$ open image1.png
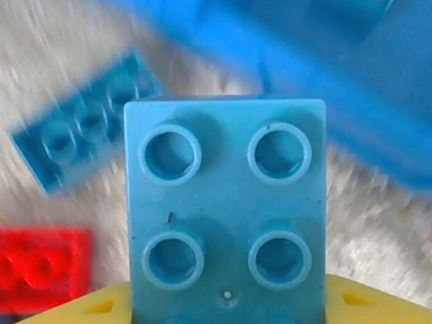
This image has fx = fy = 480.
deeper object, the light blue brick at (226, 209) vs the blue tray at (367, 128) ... blue tray
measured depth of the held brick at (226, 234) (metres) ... 0.07
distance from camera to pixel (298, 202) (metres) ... 0.07
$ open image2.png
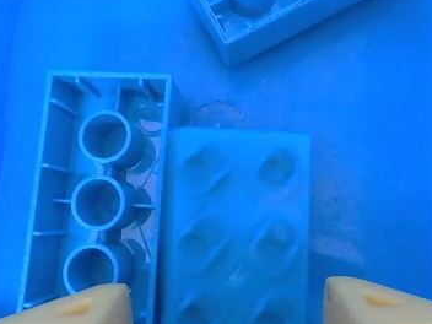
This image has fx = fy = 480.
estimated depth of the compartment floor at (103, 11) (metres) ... 0.15
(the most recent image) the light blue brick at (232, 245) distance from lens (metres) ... 0.10
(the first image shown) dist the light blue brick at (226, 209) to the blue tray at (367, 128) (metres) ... 0.10
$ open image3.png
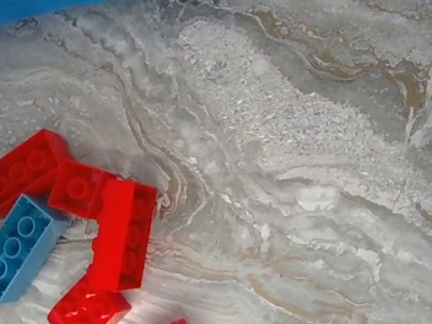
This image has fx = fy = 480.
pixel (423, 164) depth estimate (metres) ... 0.27
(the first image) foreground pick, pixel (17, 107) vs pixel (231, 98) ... pixel (231, 98)
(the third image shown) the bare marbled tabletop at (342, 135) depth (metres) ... 0.29
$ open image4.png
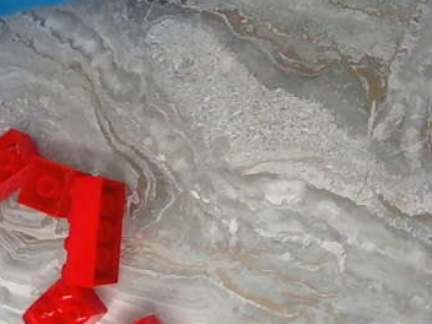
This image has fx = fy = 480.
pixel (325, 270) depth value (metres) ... 0.28
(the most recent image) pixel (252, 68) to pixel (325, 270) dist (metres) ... 0.13
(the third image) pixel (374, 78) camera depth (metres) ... 0.29
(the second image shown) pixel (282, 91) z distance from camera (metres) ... 0.14
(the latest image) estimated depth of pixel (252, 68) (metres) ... 0.31
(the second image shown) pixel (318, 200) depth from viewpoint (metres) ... 0.13
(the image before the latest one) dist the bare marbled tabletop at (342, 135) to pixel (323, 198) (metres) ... 0.04
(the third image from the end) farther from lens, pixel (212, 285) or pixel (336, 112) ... pixel (336, 112)
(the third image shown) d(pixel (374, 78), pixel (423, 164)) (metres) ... 0.06
